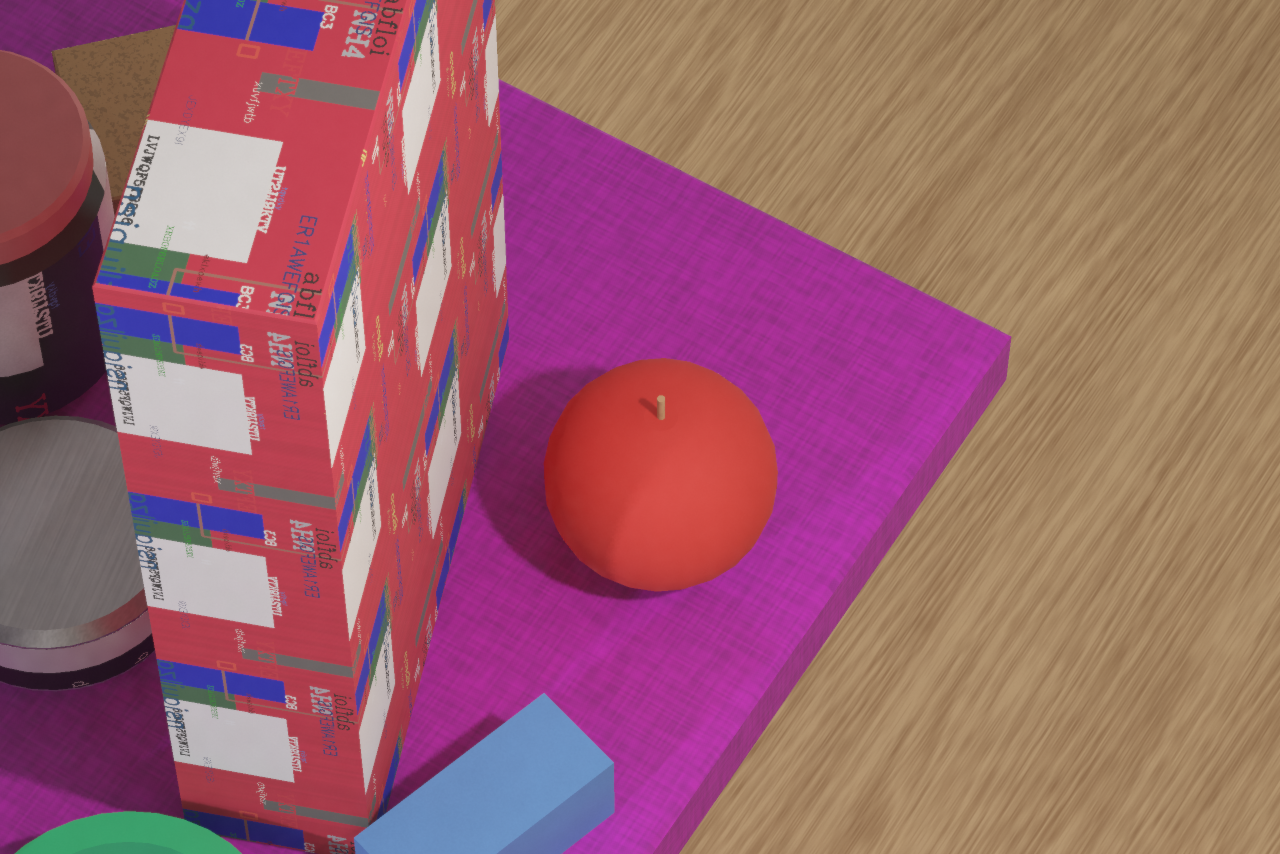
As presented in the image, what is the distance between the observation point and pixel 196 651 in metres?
1.36

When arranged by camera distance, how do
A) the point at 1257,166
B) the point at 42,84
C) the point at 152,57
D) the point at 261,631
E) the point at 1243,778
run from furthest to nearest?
the point at 1257,166 > the point at 1243,778 > the point at 152,57 > the point at 42,84 > the point at 261,631

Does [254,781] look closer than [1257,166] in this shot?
Yes

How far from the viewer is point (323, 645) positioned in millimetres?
1343

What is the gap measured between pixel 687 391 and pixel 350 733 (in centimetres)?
16.4

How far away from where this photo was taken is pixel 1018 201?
266.9 cm

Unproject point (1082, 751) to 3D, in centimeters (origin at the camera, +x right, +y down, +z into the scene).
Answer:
(23.1, 17.0, 248.0)

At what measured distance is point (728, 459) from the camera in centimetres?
146.0

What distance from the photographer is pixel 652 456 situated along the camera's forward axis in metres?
1.46

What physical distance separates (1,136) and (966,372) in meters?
0.32

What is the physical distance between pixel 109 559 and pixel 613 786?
172mm

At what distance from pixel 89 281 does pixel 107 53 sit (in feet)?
0.40

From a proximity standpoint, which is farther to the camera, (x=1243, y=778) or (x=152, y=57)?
(x=1243, y=778)

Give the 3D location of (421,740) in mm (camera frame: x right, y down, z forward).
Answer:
(-68, 98, 1477)

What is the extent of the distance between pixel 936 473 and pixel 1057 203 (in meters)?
1.13

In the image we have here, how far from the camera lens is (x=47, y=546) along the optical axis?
58.02 inches

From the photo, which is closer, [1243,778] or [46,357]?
[46,357]

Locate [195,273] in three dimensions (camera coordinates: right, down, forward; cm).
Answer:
(-11.3, -3.9, 121.0)

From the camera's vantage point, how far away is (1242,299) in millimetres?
2634

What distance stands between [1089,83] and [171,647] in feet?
4.69

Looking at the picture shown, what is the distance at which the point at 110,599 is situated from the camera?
4.801 feet

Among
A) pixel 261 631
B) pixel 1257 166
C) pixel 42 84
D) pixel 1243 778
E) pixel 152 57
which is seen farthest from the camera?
pixel 1257 166

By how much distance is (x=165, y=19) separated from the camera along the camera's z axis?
1628mm
